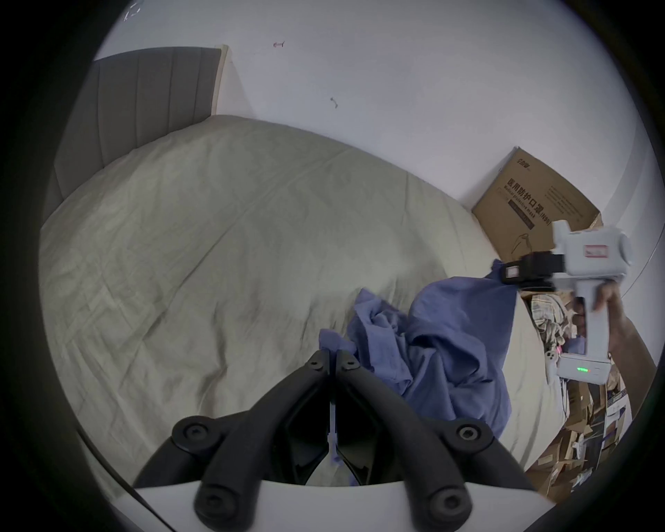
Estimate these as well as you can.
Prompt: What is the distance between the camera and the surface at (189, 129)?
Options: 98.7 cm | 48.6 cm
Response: 48.6 cm

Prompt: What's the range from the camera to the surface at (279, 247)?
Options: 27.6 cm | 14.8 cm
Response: 27.6 cm

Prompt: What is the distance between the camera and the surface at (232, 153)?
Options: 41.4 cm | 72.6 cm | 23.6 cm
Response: 41.4 cm

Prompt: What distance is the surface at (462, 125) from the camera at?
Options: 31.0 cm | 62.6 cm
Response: 62.6 cm

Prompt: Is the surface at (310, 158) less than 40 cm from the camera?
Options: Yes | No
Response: No

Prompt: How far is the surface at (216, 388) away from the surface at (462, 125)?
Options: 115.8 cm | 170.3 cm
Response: 115.8 cm

